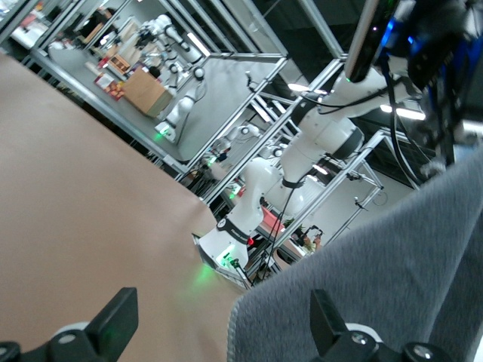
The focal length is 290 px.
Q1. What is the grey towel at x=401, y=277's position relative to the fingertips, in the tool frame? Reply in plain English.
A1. About 106 mm right, 5 mm up and 13 mm forward.

